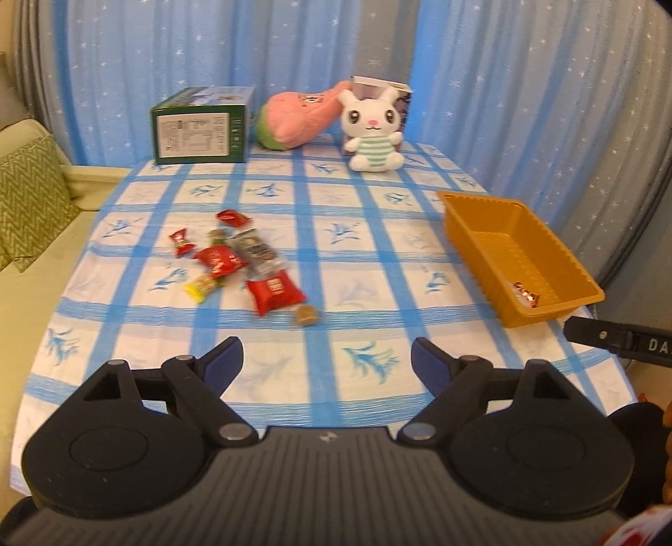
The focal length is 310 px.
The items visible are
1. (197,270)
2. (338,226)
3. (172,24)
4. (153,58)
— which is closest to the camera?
(197,270)

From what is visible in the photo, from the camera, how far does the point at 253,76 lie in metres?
0.826

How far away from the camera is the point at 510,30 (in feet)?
1.978

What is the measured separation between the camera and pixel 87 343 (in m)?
0.266

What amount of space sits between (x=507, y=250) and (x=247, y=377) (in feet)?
1.588

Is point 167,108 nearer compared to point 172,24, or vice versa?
point 167,108

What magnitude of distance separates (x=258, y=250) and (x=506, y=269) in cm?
39.4

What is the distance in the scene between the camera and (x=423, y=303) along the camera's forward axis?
38.8cm

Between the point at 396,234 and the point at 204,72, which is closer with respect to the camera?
the point at 396,234

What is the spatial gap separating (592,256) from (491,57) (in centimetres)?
94.5

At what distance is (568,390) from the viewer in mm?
63

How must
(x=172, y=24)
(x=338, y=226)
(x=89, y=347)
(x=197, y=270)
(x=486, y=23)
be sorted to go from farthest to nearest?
(x=172, y=24) → (x=486, y=23) → (x=338, y=226) → (x=197, y=270) → (x=89, y=347)

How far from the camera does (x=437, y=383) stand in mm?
105

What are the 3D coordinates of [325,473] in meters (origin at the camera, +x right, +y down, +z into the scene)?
(0.000, 0.038, 0.049)

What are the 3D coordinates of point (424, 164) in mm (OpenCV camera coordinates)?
(248, -260, 752)

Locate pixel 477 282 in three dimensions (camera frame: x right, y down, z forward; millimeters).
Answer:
(221, 25, 425)

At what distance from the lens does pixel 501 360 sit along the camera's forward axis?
0.326 meters

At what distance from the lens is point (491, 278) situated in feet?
1.235

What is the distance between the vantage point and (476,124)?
82.3cm

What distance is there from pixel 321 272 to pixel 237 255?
11.2 centimetres

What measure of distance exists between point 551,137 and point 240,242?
1.049 meters

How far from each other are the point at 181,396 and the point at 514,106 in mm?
1049

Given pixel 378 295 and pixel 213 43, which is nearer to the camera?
pixel 378 295
